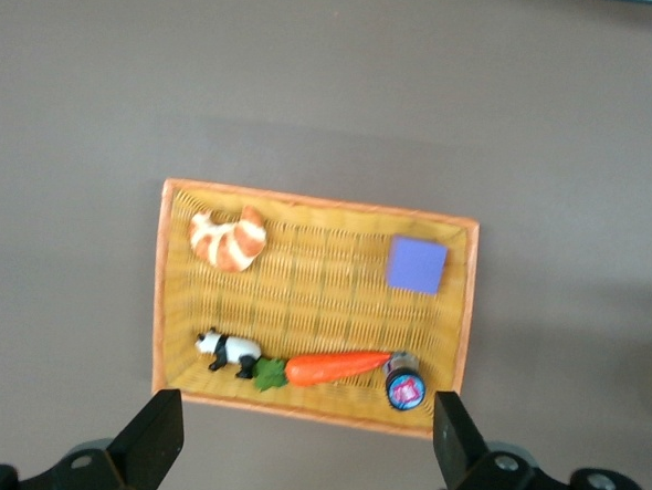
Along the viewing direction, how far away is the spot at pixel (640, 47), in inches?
21.5 in
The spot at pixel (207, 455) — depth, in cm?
62.3 cm
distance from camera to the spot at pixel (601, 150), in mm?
558 mm
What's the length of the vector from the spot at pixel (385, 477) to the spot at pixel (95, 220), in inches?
21.8 in
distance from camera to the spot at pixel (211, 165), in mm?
593 mm
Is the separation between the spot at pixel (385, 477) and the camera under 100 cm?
yes
